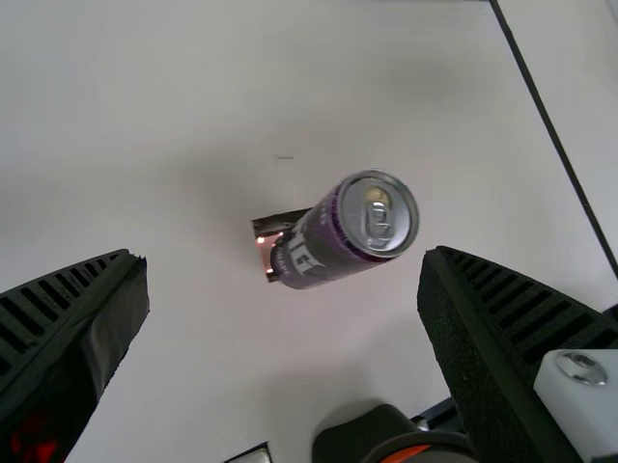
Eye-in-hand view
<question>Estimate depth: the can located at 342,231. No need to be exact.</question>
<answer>22 centimeters.</answer>
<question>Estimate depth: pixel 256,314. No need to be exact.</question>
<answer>33 centimeters.</answer>
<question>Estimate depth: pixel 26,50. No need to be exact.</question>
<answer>33 centimeters.</answer>
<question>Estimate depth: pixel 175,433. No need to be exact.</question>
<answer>29 centimeters.</answer>
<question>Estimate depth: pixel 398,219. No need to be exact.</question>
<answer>23 centimeters.</answer>
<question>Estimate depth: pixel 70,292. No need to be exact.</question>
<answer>9 centimeters.</answer>
